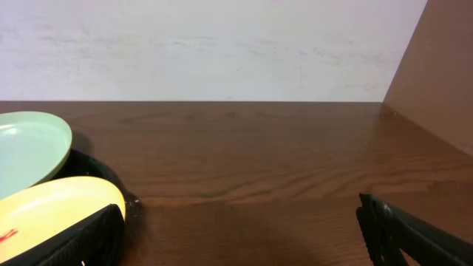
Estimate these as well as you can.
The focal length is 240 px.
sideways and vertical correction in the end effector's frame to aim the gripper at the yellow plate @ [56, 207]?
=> 20.8 centimetres left, then 12.3 centimetres down
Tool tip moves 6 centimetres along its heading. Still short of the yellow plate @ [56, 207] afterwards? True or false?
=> true
